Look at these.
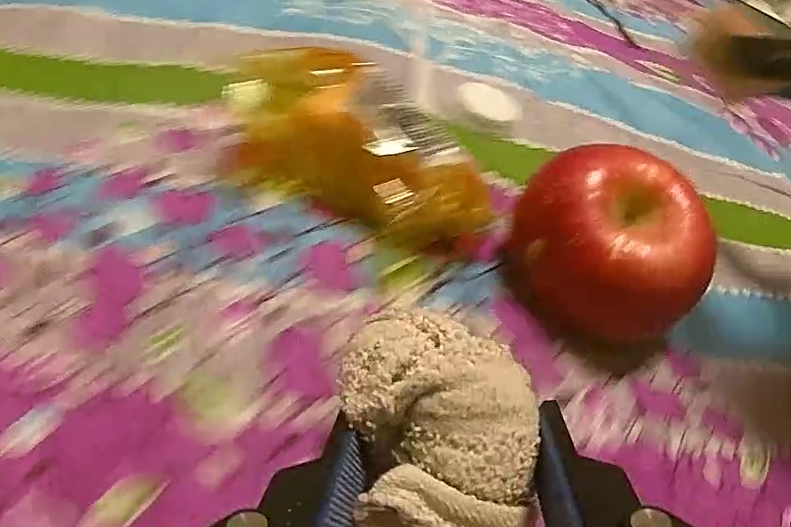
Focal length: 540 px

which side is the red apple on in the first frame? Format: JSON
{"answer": "right"}
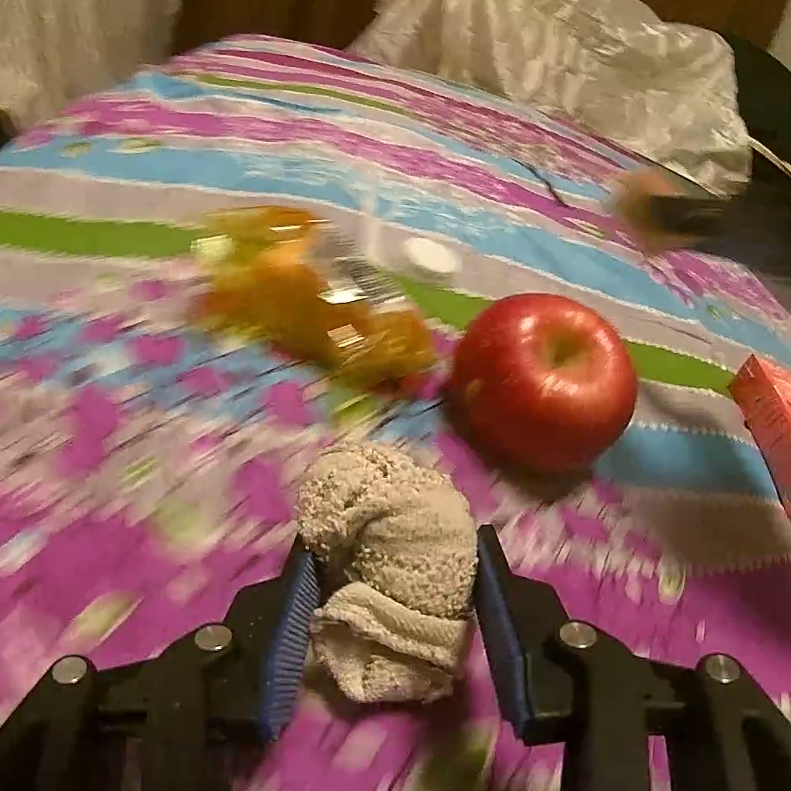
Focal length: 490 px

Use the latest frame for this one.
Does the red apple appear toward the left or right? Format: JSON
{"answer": "right"}
